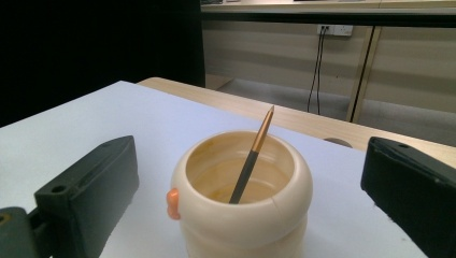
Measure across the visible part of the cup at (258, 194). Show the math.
True size ≈ 9.3 cm
Edges: (168, 194), (311, 194)
Size in the image = 311 − 168 = 143 px
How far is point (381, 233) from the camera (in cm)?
21.5
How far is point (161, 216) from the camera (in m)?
0.249
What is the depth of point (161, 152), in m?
0.347
